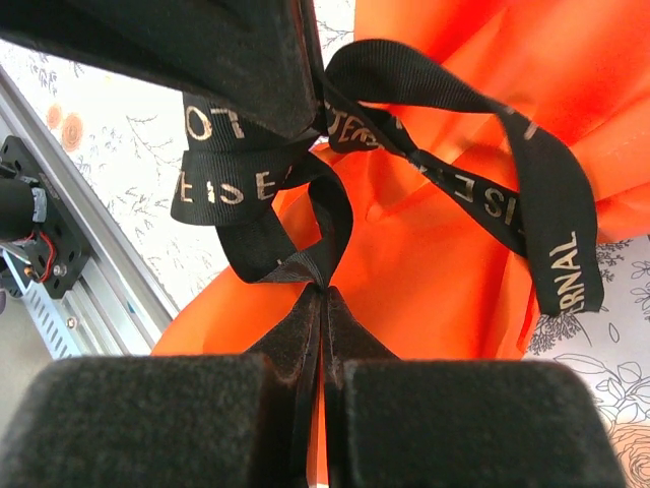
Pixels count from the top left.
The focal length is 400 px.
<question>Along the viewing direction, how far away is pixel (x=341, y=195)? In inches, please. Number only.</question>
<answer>5.9</answer>
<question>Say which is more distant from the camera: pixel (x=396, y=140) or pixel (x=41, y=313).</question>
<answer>pixel (x=41, y=313)</answer>
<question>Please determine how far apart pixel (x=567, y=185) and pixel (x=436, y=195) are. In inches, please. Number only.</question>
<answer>2.2</answer>
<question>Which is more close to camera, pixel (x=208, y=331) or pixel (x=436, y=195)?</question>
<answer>pixel (x=208, y=331)</answer>
